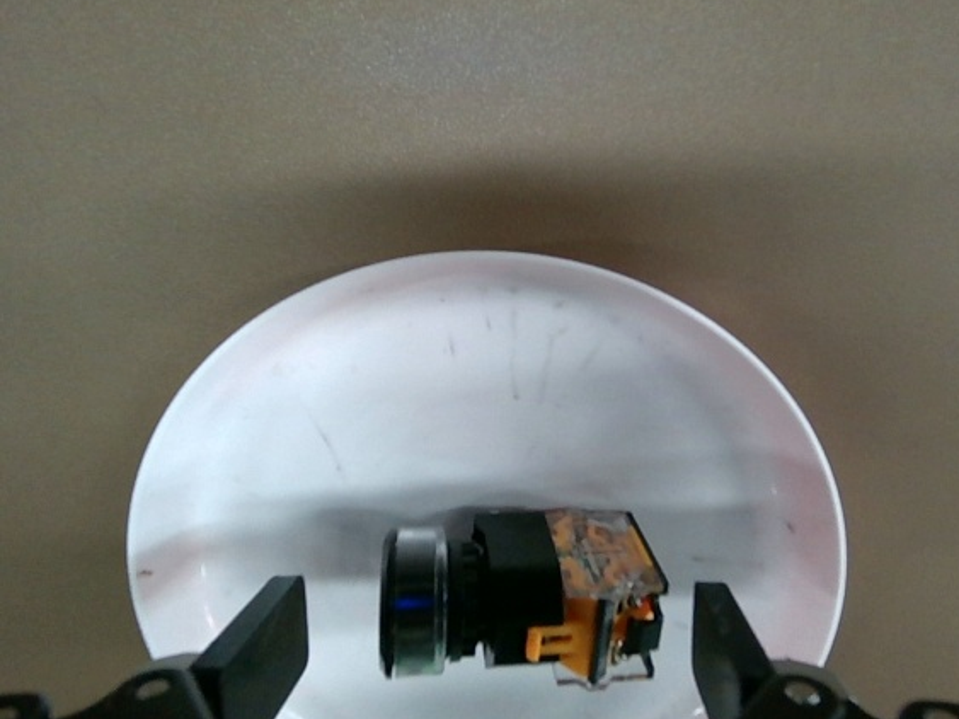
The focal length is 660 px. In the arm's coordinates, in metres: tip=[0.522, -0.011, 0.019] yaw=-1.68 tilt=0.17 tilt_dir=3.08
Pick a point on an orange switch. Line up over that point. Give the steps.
Orange switch: pixel (520, 602)
Where the gripper would land: (505, 597)
Offset right in the picture ≈ 0.005 m
Offset up in the picture ≈ 0.005 m
Picture right, in the arm's axes = (cos(yaw), sin(yaw)) = (cos(-1.68), sin(-1.68)) = (-0.109, -0.994)
Picture up, in the arm's axes = (-sin(yaw), cos(yaw)) = (0.994, -0.109)
Move = offset right × picture right + offset up × picture up = 0.005 × (-0.109, -0.994) + 0.005 × (0.994, -0.109) = (0.004, -0.006) m
Target = tip + move = (0.522, -0.011) + (0.004, -0.006) = (0.526, -0.017) m
Distance to move = √(0.004² + (-0.006)²) = 0.007 m
Already lined up (within 0.02 m)? 0.007 < 0.02, so yes
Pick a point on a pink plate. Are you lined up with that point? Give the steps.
Pink plate: pixel (493, 373)
Where the gripper would land: (505, 597)
Offset right in the picture ≈ -0.003 m
Offset up in the picture ≈ 0.051 m
Picture right, in the arm's axes = (cos(yaw), sin(yaw)) = (cos(-1.68), sin(-1.68)) = (-0.109, -0.994)
Picture up, in the arm's axes = (-sin(yaw), cos(yaw)) = (0.994, -0.109)
Move = offset right × picture right + offset up × picture up = -0.003 × (-0.109, -0.994) + 0.051 × (0.994, -0.109) = (0.051, -0.003) m
Target = tip + move = (0.522, -0.011) + (0.051, -0.003) = (0.573, -0.014) m
Distance to move = √(0.051² + (-0.003)²) = 0.051 m
Lined up (within 0.02 m)? 0.051 ≥ 0.02, so no
